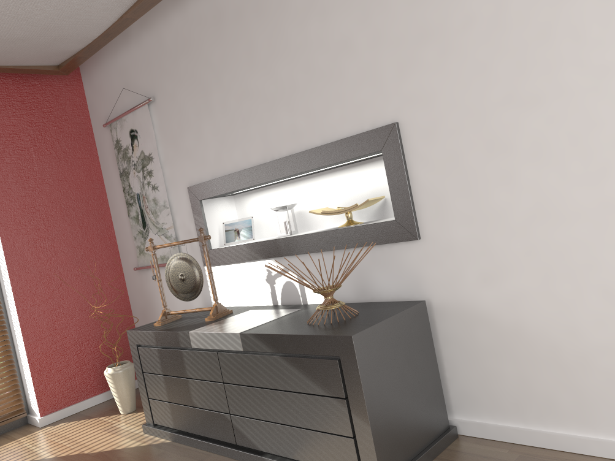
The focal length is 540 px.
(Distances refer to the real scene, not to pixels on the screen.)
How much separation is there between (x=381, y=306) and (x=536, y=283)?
646 millimetres

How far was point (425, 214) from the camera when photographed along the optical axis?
2.30 meters

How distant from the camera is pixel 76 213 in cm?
401

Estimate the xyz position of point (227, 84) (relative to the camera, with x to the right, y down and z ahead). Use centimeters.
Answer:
(-44, -81, 303)

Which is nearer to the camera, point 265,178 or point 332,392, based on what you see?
point 332,392

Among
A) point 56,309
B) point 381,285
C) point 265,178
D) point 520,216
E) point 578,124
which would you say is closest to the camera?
point 578,124

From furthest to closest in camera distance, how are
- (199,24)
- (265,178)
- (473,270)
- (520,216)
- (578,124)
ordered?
(199,24) → (265,178) → (473,270) → (520,216) → (578,124)

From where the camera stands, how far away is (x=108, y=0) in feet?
9.39

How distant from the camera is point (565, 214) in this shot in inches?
75.5

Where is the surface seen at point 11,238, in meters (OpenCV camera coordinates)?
(-2.00, 0.06, 3.68)

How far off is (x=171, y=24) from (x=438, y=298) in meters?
2.28

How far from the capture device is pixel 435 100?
219 cm

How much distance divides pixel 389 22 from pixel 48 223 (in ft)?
9.27

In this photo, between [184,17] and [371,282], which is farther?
[184,17]

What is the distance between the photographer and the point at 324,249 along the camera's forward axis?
8.88 feet

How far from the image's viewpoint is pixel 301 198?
3.13m

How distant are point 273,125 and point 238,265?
0.88 metres

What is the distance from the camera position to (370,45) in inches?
92.6

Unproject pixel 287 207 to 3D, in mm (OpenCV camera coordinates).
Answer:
(-109, -128, 3026)

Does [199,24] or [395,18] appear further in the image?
[199,24]

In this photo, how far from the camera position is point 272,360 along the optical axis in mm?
2268

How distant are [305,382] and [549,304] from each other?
0.97 m

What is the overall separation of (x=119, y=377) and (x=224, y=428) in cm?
124
